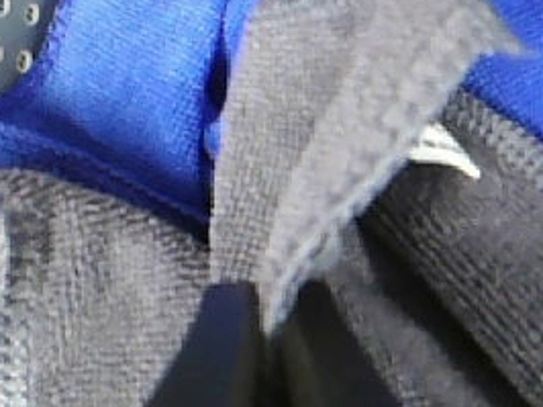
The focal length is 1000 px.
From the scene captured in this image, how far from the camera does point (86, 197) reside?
0.163m

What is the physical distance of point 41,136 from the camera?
0.181 m

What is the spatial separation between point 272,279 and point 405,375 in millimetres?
34

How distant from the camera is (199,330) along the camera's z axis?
0.104 m

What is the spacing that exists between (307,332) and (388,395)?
0.042 ft

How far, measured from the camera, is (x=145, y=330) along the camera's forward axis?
0.156 m

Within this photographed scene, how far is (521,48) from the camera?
0.160 m

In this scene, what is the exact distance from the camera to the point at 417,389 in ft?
0.467

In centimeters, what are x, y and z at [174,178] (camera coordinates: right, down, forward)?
(-1.8, -0.4, 18.3)

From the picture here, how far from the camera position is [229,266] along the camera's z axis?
13.7 centimetres

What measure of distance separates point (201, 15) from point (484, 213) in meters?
0.067

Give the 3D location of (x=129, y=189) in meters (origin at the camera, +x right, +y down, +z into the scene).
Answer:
(-0.026, -0.003, 0.182)

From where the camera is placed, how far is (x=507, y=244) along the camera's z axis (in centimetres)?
15.1

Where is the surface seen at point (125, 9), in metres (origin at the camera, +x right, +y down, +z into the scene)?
(-0.028, -0.037, 0.189)

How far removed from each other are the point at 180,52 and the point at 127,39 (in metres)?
0.011

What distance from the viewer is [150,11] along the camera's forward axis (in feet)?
0.615
